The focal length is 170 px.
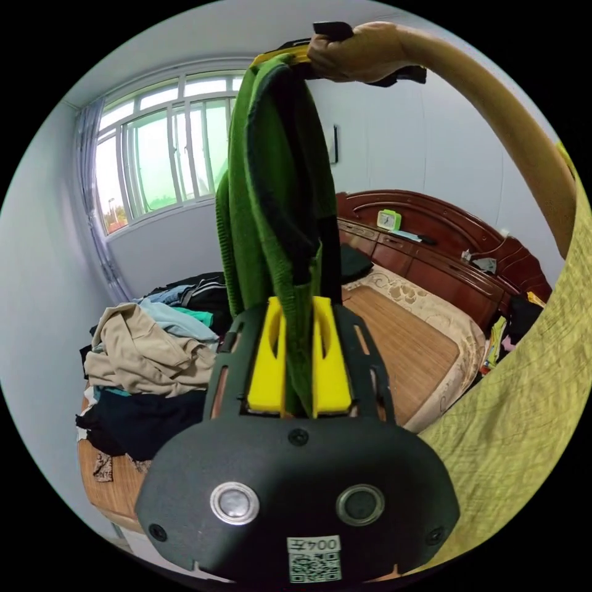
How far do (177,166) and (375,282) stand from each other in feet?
7.70

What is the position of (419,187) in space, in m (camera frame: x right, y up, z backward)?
(0.871, 0.820, -0.892)

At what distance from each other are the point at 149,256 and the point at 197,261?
59.6 cm

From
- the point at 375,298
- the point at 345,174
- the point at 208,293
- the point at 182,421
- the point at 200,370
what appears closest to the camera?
the point at 182,421

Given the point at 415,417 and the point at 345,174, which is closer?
the point at 415,417

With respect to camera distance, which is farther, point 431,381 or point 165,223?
point 165,223

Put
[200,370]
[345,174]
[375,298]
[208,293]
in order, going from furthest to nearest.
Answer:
1. [345,174]
2. [375,298]
3. [208,293]
4. [200,370]

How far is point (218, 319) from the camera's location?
28.16 inches

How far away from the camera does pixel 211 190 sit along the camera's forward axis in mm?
1657

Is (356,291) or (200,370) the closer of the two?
(200,370)

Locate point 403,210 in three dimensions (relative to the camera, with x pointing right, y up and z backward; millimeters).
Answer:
(807, 696, -1071)

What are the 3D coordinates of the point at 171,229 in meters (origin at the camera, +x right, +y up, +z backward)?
(-1.415, 0.811, -1.526)

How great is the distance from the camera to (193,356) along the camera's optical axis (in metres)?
0.53

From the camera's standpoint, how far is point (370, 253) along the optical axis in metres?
1.30

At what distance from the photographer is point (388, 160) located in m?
0.98

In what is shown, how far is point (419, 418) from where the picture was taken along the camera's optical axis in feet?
1.53

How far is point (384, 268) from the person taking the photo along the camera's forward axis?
1.18 meters

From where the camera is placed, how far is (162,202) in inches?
55.18

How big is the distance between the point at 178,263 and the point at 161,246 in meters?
0.29

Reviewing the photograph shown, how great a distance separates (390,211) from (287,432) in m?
1.49

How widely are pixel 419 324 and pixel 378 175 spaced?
1234 mm

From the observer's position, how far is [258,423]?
4.9 centimetres

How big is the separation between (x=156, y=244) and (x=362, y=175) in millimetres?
2246
